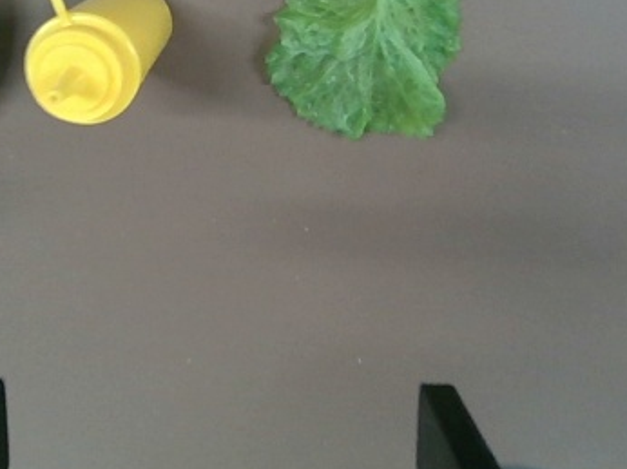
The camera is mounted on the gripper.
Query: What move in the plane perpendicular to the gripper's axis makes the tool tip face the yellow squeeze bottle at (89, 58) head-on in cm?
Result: left by 5.7, up by 8.0
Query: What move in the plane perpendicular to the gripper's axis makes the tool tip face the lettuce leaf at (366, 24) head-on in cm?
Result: right by 7.1, up by 10.0
